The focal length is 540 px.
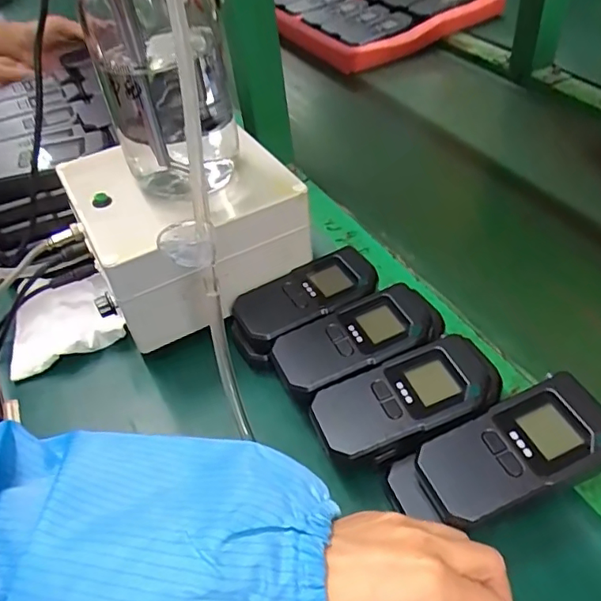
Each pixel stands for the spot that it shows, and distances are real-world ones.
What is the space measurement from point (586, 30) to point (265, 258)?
0.573 meters

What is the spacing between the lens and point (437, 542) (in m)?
0.264

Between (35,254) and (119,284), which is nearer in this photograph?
(119,284)

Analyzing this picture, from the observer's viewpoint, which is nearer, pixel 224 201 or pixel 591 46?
pixel 224 201

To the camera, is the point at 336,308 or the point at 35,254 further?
the point at 35,254

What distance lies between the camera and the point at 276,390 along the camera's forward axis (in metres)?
0.412

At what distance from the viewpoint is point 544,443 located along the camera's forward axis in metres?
0.317

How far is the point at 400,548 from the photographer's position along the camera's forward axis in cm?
25.7

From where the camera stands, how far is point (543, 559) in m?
0.318

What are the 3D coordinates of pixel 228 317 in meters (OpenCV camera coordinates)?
(-0.058, 0.014, 0.440)

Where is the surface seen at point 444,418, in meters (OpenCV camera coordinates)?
(0.089, 0.073, 0.337)

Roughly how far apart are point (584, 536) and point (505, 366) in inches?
5.05

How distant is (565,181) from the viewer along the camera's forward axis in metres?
0.725

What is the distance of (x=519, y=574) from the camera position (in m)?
0.319

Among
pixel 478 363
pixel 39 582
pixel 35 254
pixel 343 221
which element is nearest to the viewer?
pixel 39 582

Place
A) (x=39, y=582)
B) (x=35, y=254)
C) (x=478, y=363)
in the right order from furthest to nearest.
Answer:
(x=35, y=254) → (x=478, y=363) → (x=39, y=582)

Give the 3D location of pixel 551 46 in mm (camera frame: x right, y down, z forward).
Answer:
(326, -330, 707)

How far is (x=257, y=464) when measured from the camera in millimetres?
298

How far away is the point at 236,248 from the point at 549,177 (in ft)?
1.731

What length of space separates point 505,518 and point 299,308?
195 millimetres

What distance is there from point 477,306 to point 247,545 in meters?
0.693

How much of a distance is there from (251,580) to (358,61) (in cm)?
72.7

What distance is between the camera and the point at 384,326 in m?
0.391
